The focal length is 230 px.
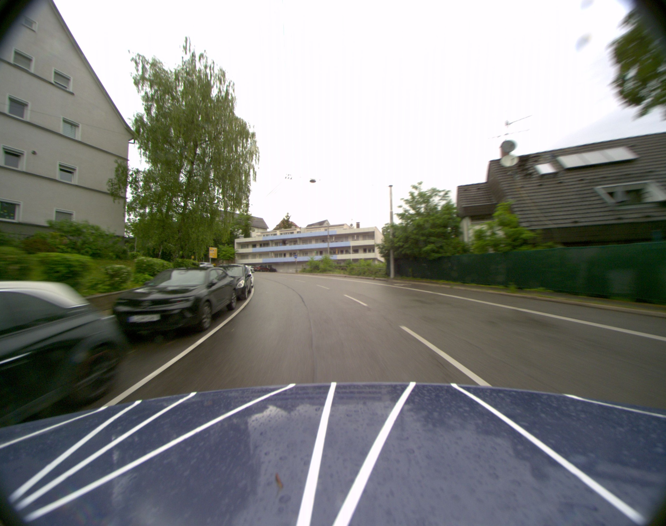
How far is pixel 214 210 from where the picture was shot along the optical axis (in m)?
17.0

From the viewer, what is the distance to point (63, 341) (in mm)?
2515

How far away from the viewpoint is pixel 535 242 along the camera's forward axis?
37.1ft

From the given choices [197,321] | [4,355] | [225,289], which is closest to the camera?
[4,355]

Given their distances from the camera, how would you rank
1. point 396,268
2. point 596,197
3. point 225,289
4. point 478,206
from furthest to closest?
1. point 396,268
2. point 478,206
3. point 596,197
4. point 225,289

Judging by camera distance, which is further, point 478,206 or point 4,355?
point 478,206

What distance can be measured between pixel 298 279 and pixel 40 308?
22075mm

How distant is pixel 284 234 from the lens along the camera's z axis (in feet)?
184

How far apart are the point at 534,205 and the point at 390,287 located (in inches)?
352

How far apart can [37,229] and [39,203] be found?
1.58 metres

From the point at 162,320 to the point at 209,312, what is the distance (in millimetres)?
1246

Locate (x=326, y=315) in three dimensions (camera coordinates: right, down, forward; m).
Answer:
(-0.25, 1.60, 7.59)

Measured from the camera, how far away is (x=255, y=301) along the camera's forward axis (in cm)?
1060

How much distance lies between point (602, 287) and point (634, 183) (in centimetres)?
843

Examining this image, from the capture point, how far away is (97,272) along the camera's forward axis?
7679 millimetres

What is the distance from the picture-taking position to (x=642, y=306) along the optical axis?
7.15 m

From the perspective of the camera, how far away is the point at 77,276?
651 cm

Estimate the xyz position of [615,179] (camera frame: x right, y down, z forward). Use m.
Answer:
(14.72, -4.50, 12.23)

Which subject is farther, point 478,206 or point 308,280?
point 308,280

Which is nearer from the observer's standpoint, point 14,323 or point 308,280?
point 14,323

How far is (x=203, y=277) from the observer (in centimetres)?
658

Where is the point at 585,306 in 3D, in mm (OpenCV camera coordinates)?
(7718, 1245, 7179)

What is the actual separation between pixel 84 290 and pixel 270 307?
560cm
